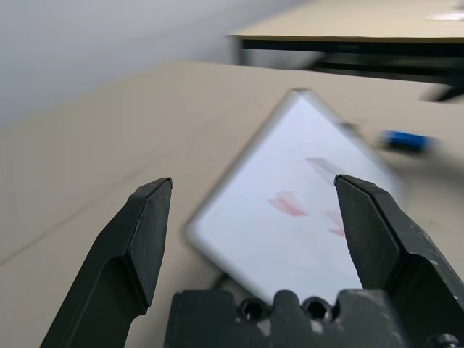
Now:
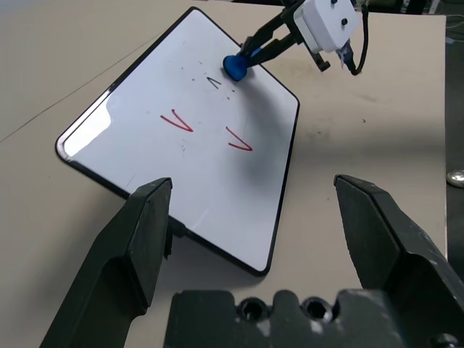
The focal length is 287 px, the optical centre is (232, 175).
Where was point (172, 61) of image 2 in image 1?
[279, 146]
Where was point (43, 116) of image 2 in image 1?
[148, 178]
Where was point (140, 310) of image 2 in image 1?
on the gripper
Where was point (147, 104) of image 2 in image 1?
[257, 188]
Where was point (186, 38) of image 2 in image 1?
[290, 122]
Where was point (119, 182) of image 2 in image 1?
[232, 267]
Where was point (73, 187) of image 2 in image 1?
[171, 251]
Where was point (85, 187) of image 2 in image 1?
[182, 253]
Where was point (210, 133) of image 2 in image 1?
[311, 218]
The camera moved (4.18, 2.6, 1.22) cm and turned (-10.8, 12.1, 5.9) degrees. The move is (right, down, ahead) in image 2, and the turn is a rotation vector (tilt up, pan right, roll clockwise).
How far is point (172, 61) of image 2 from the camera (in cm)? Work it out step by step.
Same point in image 1: (279, 146)
Lens distortion: small
Without the rotation = (279, 146) rotated by (10.8, -12.1, -5.9) degrees = (212, 88)
Shift in x = 212 - 172 = 40 px
Pixels from centre = 212 - 232 = -20 px
Depth = (focal length * move right - pixels from centre * move ahead) / shift = (287 * 4.18 - (-20) * 1.22) / 40 = (1199.66 - (-24.4)) / 40 = 1224.06 / 40 = 30.6 cm
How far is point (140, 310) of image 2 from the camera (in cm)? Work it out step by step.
Same point in image 1: it moves with the camera, so can't triangulate
Depth by eye ~ 8.8 cm
